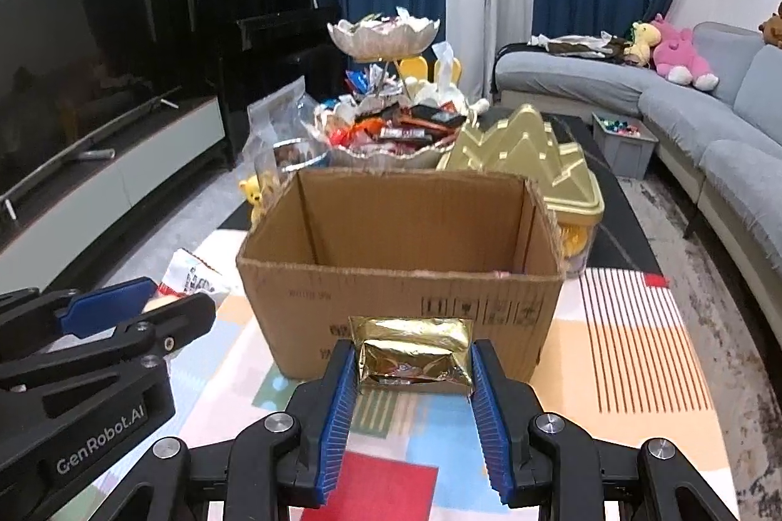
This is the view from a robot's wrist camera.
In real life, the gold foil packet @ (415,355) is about 0.03 metres long.
